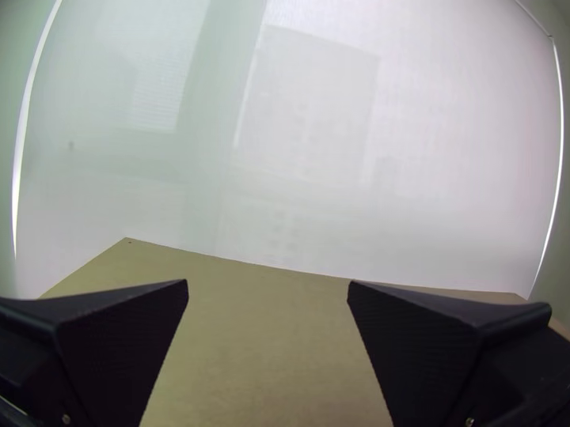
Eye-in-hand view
What's the 3D distance the surface at (58, 86) to the surface at (487, 213)?
=> About 123.7 centimeters
What's the 3D distance the surface at (235, 60) to the surface at (408, 325)?
=> About 58.7 centimeters
What's the 3D distance the surface at (285, 353) to the surface at (469, 126)?
=> About 72.3 centimeters
Okay, how far behind the surface at (235, 60) does the surface at (469, 126) sit?
=> About 9.5 centimeters
I want to know how far the surface at (389, 68) is from the camera.
=> About 55.3 centimeters
Could you estimate how far the surface at (58, 86) is from the camera?
=> About 45.3 centimeters
